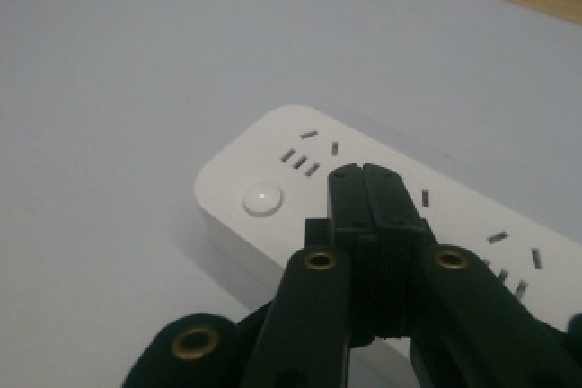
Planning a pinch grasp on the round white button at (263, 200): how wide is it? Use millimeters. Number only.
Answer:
14
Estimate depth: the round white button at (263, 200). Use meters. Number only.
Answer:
0.147
